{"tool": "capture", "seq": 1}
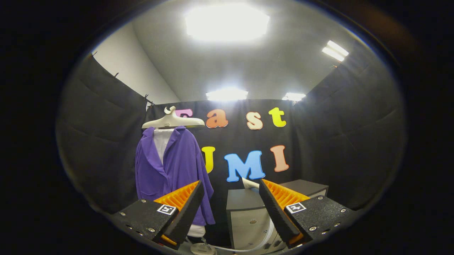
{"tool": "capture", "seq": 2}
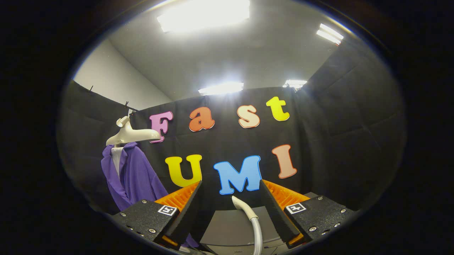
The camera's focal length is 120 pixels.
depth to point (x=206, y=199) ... 28.7 inches.
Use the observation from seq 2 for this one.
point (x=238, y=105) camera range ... 38.0 inches.
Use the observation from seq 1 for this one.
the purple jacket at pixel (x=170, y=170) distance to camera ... 16.9 inches.
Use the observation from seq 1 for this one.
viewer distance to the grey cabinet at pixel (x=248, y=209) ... 14.9 inches.
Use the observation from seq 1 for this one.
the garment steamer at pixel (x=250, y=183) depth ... 26.5 inches.
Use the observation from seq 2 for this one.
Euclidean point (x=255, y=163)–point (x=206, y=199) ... 19.5 inches.
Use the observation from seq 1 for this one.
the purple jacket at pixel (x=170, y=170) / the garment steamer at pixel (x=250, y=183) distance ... 19.5 inches.
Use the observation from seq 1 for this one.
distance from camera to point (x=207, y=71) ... 85.1 inches.
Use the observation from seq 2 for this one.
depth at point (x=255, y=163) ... 31.2 inches.
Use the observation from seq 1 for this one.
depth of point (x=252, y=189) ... 25.3 inches.
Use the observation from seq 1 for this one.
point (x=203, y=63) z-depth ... 76.3 inches.
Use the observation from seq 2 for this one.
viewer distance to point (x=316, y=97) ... 25.4 inches.
